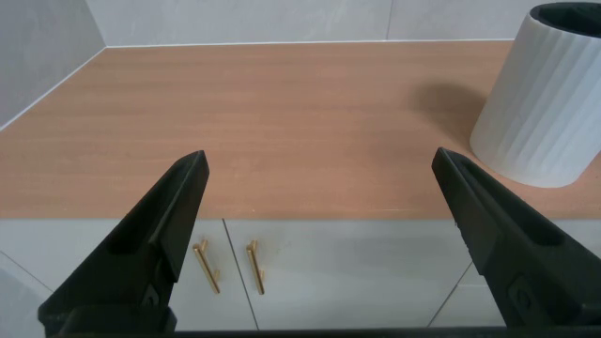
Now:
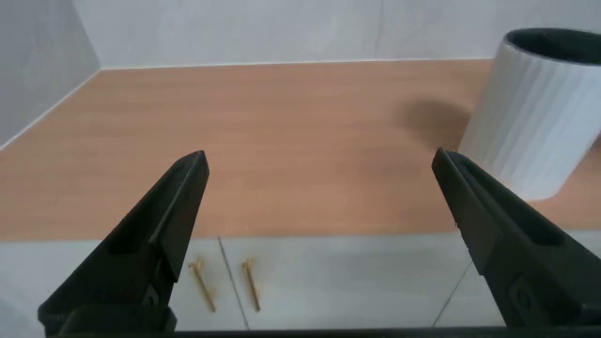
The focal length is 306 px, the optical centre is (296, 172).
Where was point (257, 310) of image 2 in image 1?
[262, 293]
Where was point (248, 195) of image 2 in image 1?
[253, 177]
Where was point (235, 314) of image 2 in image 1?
[239, 297]
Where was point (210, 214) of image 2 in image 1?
[215, 195]
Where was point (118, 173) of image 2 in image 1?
[122, 152]
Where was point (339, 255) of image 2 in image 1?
[345, 240]
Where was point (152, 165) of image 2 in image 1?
[156, 145]
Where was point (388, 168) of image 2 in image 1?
[398, 152]
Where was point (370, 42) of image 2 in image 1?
[382, 22]
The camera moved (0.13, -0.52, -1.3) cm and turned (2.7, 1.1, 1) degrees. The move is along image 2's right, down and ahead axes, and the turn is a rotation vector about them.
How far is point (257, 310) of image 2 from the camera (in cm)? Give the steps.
In image 1: (262, 293)
Lens distortion: small
With the camera's turn undone = (262, 293) rotated by (-2.7, -1.1, -1) degrees = (258, 311)
Disparity in x = 258 − 257 = 1 px, too small to triangulate
Estimated depth ≈ 59.5 cm
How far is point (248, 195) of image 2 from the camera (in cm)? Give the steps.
In image 1: (253, 177)
Lens distortion: small
With the camera's turn undone = (253, 177) rotated by (-2.7, -1.1, -1) degrees = (247, 192)
Disparity in y = 192 − 195 = -3 px, too small to triangulate
Estimated depth ≈ 46.4 cm
